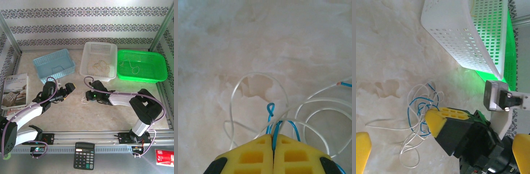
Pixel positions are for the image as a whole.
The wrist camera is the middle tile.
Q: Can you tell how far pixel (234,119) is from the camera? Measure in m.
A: 0.155
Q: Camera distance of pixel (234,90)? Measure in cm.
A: 16.1
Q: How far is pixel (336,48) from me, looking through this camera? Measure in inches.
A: 4.4
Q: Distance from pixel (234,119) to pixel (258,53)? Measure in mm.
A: 76
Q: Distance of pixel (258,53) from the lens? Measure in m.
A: 0.152
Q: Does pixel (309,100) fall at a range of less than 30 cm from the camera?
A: yes
